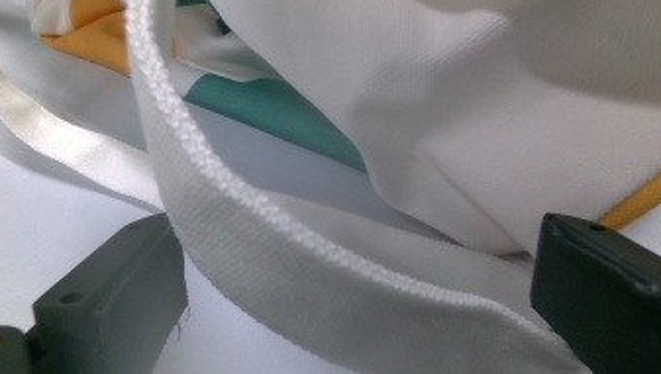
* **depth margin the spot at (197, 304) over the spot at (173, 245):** 57 mm.
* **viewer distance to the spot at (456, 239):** 144 mm.
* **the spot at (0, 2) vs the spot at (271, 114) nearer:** The spot at (271, 114).
